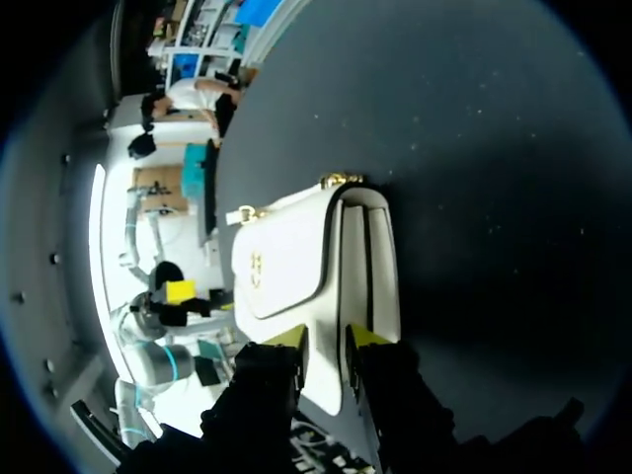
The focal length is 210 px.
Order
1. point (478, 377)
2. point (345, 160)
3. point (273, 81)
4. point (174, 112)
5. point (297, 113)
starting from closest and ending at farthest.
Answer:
point (478, 377) → point (345, 160) → point (297, 113) → point (273, 81) → point (174, 112)

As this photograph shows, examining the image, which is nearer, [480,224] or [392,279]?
[480,224]

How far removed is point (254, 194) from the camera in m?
0.33

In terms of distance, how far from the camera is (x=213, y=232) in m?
1.25

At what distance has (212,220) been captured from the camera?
47.79 inches

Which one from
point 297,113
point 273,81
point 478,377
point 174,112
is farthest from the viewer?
point 174,112

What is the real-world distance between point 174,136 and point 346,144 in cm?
342.1

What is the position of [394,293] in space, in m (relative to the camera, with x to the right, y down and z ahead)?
(0.041, 0.029, 0.119)

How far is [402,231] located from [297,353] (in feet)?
0.29

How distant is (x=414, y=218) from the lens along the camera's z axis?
0.11 metres

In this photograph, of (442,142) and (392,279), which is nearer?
(442,142)

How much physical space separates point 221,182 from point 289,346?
0.65 metres

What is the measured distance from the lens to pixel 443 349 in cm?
9.9

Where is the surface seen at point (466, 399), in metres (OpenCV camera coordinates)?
(0.087, 0.095, 0.081)

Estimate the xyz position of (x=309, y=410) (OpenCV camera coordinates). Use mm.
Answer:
(-26, 257, 253)

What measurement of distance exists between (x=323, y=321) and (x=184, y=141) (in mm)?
3415

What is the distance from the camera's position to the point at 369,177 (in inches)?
5.37

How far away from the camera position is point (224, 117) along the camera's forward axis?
1.43 m

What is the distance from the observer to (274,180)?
26.1 cm

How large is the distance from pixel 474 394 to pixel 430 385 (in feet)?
0.11

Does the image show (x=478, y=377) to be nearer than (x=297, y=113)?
Yes

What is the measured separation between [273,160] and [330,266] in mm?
209

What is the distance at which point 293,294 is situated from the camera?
0.13 metres
